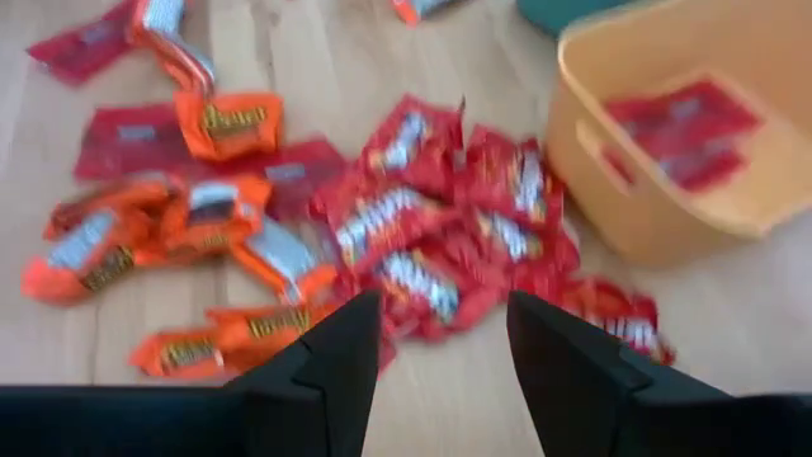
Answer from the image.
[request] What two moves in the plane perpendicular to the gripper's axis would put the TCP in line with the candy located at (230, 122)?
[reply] Left by 132 mm, up by 27 mm.
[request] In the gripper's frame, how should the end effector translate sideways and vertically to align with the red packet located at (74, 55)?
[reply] Left by 277 mm, up by 72 mm.
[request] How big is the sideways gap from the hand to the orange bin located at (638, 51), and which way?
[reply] Right by 143 mm.
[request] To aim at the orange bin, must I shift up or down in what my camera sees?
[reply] Up.
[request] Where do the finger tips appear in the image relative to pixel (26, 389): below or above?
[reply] Above.
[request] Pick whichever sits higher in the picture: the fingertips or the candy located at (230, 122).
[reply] The candy located at (230, 122).
